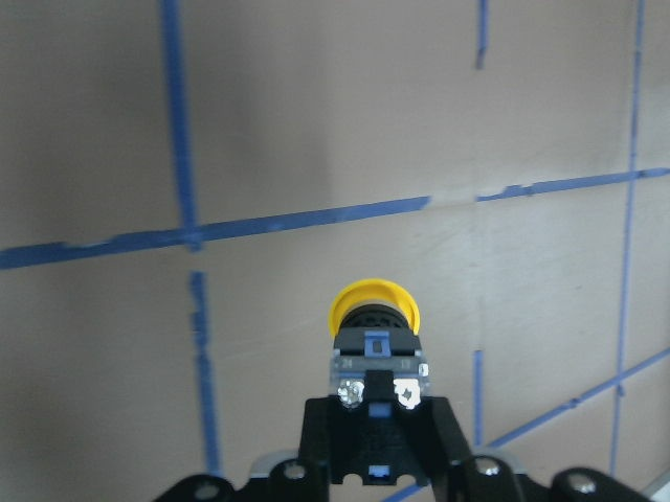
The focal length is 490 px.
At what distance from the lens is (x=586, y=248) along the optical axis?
508 millimetres

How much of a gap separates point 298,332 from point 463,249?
6.41 inches

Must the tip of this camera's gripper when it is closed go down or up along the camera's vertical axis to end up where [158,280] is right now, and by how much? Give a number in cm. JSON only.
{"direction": "up", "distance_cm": 4.2}

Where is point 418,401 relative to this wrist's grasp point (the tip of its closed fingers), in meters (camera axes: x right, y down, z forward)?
(0.011, -0.014, -0.019)

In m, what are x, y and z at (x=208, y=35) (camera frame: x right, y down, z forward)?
(-0.073, -0.123, 0.274)

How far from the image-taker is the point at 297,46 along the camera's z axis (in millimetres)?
304

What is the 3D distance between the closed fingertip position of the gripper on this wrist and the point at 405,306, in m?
0.057

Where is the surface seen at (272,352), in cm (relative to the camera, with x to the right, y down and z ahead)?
(-4.3, 6.6, 32.2)

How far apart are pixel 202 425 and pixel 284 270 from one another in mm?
109

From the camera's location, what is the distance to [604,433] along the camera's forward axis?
58.2 centimetres

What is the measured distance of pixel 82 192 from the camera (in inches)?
9.85

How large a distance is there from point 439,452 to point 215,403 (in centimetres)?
20.8

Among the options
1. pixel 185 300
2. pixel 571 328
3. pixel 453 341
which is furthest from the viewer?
pixel 571 328

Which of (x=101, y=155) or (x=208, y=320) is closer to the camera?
(x=101, y=155)

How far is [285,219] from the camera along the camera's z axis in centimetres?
31.5

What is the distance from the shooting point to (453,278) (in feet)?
1.333

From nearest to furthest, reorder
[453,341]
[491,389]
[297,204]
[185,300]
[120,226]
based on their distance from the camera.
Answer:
[120,226], [185,300], [297,204], [453,341], [491,389]

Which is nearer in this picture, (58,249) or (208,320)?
(58,249)

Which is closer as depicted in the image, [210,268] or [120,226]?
[120,226]

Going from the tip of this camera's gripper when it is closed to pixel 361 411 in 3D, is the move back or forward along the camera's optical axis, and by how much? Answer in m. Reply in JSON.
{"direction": "back", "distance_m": 0.020}

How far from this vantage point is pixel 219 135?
28.4cm

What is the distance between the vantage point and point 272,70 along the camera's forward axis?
0.974 ft

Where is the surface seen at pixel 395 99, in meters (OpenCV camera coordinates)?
(0.041, -0.111, 0.350)

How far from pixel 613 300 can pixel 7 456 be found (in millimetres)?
574

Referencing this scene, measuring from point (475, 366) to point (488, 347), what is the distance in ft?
0.071

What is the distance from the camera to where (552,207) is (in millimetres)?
468

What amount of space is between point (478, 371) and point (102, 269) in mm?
326
